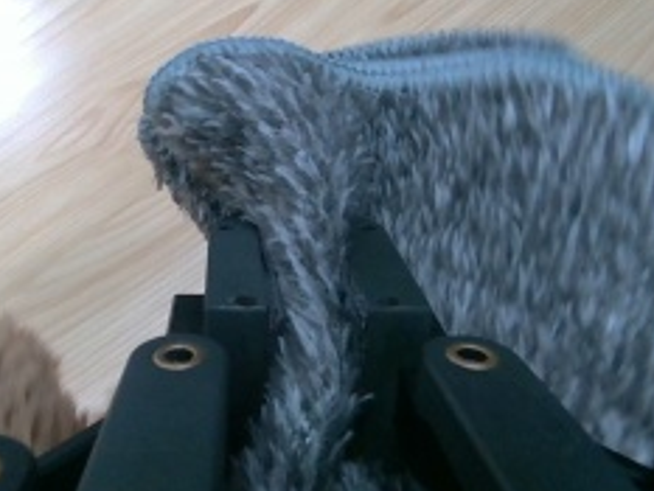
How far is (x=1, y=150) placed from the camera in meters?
0.25

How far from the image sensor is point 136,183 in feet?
0.81

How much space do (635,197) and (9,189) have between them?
0.22m

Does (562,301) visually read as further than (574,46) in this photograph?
No

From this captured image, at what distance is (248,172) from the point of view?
0.359 feet

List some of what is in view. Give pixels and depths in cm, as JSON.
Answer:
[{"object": "grey cloth", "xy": [557, 220], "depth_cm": 14.5}]

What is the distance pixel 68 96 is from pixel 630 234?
232 mm

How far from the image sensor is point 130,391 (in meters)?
0.07

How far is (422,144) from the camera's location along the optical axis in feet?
0.49

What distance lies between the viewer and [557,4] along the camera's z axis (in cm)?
31.7

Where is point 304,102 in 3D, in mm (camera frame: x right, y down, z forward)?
(-5, -27, 119)

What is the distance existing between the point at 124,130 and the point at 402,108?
15.7 cm

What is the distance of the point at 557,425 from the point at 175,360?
4.5 centimetres

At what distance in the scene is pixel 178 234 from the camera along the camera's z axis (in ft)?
0.78

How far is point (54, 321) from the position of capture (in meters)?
0.21

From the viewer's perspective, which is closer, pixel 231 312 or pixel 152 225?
pixel 231 312

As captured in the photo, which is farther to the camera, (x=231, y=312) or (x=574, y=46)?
(x=574, y=46)

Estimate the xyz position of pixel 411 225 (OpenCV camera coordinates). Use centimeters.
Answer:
(1.8, -0.4, 14.1)
